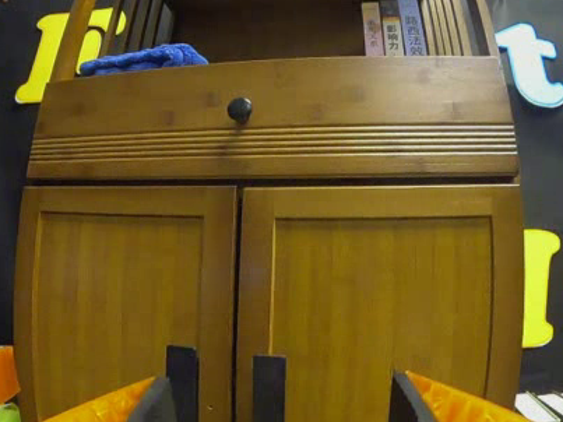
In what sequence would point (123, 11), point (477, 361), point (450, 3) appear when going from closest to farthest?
point (477, 361) < point (450, 3) < point (123, 11)

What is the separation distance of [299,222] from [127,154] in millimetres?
207

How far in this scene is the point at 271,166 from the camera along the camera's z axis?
1.446 feet

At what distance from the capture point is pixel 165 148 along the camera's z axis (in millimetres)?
461

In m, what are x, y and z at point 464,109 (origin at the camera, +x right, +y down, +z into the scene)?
(0.190, -0.116, 0.423)

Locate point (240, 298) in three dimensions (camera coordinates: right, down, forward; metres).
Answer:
(-0.039, 0.096, 0.423)

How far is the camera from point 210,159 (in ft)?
1.482

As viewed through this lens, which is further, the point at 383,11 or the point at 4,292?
the point at 4,292

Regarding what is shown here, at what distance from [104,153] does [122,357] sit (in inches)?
10.02

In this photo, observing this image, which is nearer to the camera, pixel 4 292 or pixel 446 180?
pixel 446 180

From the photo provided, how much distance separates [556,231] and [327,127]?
2.643 feet

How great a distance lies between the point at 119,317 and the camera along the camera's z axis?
0.438m

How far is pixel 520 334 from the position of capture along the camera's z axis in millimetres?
375

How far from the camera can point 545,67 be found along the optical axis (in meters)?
0.989

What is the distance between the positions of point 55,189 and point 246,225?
23.3 cm

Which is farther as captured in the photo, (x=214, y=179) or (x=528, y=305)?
(x=528, y=305)

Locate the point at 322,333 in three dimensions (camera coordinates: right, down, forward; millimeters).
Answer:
(38, 132, 408)

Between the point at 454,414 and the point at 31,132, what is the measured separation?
107.0 centimetres

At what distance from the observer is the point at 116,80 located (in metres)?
0.491

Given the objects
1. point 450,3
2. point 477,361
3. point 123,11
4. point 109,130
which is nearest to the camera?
point 477,361

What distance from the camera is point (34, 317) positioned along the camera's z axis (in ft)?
1.458

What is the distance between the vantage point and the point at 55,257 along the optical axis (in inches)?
18.00

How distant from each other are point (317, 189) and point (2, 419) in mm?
613
